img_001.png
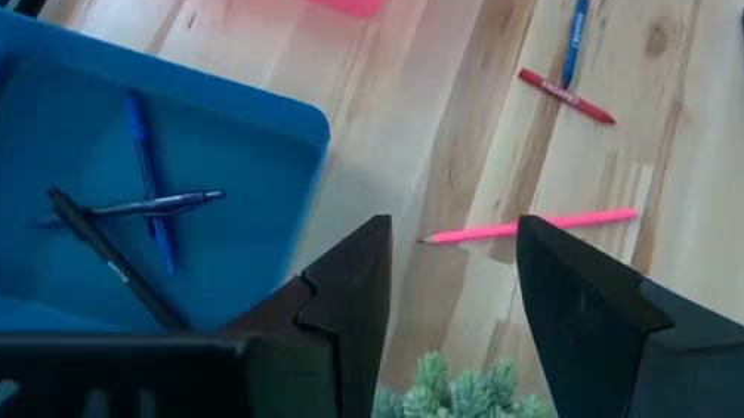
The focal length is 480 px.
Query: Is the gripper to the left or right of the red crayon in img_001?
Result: left
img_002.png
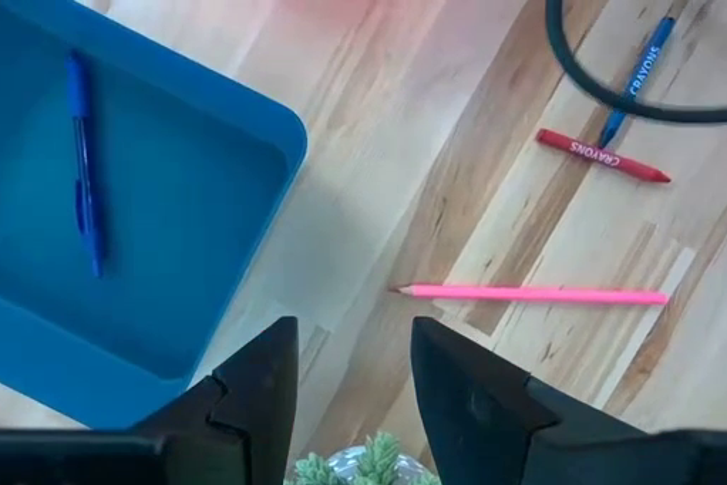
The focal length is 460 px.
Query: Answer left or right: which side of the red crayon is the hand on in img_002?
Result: left
